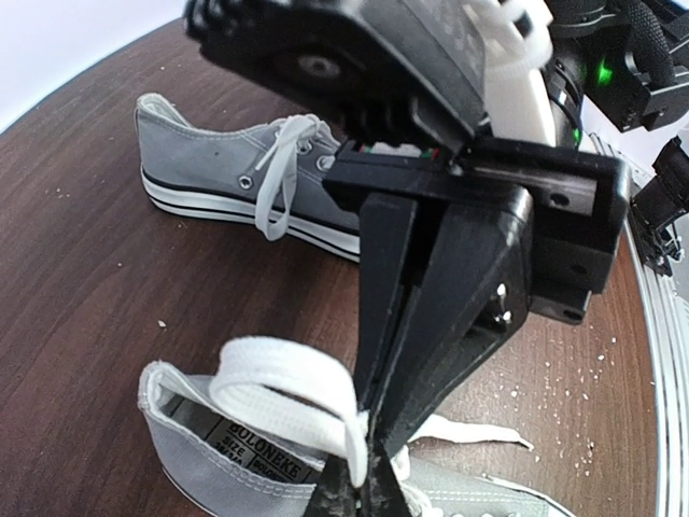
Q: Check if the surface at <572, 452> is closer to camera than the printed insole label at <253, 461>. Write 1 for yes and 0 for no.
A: 0
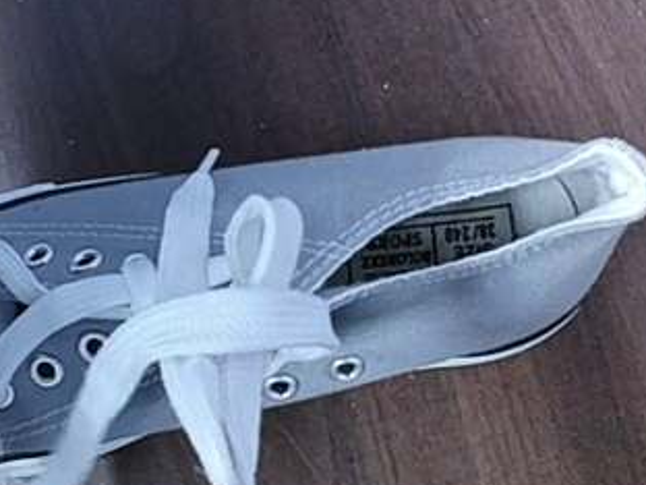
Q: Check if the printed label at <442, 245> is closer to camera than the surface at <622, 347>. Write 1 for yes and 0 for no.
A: 1
